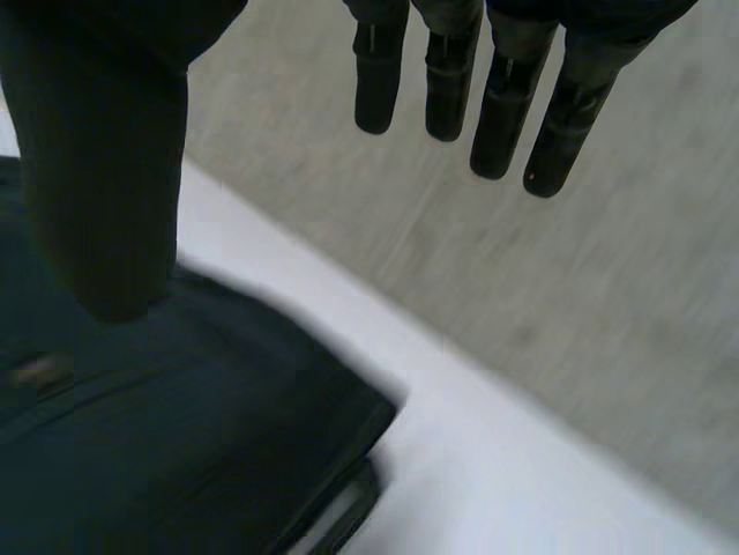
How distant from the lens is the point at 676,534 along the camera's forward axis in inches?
17.74

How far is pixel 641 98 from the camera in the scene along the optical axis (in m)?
0.495

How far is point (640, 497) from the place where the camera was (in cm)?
48.2

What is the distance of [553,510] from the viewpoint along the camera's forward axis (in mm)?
396

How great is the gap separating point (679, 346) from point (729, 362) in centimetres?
4.5

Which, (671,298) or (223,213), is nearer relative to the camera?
(671,298)

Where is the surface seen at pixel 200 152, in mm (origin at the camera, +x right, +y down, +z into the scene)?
(-303, -223, 832)

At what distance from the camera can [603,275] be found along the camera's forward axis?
1.710 feet

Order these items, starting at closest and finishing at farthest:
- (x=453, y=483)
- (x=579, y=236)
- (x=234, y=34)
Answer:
(x=453, y=483)
(x=579, y=236)
(x=234, y=34)

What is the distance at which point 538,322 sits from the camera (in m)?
0.558

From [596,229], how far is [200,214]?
510mm

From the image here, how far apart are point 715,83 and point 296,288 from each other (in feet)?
1.644

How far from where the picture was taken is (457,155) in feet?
1.964

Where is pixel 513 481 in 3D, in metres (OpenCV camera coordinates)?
(0.132, 0.186, 0.405)

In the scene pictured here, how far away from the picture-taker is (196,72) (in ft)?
2.726

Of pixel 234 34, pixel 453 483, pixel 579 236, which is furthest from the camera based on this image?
pixel 234 34

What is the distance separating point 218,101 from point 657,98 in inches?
26.31

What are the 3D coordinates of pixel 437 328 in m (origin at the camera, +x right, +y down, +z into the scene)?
(0.098, 0.075, 0.622)

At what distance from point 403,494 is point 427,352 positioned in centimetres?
23.2

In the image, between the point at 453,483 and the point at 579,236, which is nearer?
the point at 453,483

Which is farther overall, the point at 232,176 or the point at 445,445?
the point at 232,176

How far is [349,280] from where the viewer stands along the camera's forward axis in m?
0.674

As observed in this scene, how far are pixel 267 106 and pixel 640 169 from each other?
554 mm
